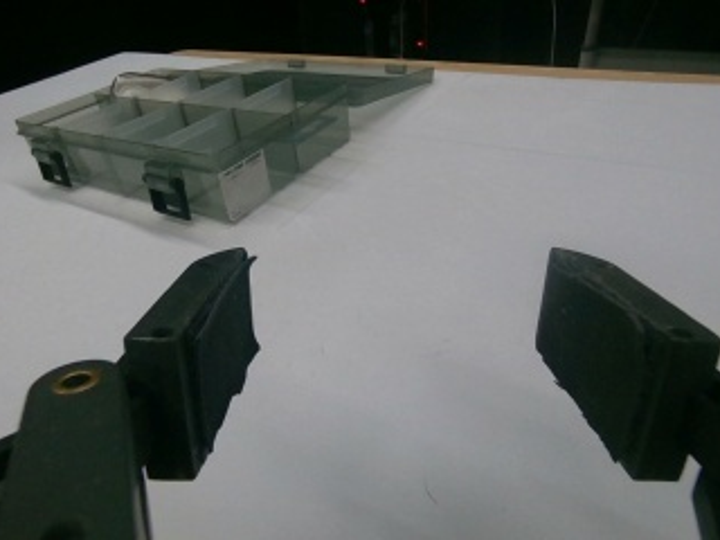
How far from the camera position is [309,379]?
0.177 meters

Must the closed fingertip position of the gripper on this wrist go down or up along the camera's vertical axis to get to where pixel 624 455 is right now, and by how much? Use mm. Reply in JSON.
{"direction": "down", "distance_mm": 23}

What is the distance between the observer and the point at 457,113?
0.372 meters

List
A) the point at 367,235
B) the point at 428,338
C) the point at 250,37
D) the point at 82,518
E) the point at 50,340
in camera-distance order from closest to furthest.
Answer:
the point at 82,518, the point at 428,338, the point at 50,340, the point at 367,235, the point at 250,37

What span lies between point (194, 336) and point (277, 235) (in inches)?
7.46

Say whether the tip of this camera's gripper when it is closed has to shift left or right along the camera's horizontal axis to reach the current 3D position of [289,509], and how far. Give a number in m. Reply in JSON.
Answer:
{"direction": "left", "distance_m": 0.028}

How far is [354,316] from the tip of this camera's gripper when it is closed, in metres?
0.090

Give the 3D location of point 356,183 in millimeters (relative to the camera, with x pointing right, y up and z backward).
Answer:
(-2, 52, -296)

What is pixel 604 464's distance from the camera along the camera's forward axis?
0.141 meters

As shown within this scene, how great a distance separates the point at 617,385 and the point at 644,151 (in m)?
0.267

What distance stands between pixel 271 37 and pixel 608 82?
3.722ft

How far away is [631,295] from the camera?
0.261 ft

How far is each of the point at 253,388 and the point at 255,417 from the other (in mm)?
13

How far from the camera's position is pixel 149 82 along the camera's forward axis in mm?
383

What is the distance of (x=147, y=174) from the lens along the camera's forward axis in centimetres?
26.5

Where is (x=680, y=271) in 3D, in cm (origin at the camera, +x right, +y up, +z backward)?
(13.4, -0.1, -20.5)

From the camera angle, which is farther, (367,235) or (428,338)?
(367,235)

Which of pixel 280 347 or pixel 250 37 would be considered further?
pixel 250 37

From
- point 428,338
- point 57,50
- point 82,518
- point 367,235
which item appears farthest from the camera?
point 57,50

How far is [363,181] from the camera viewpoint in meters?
0.297

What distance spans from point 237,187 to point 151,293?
0.073m

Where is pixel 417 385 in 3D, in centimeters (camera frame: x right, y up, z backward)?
(2.0, -4.0, -17.0)

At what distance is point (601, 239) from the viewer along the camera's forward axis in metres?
0.227

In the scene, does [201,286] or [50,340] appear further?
[50,340]

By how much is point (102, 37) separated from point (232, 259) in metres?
1.086

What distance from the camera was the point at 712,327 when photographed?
0.177 metres

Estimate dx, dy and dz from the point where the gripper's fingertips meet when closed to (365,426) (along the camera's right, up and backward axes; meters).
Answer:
(-0.006, -0.044, -0.046)
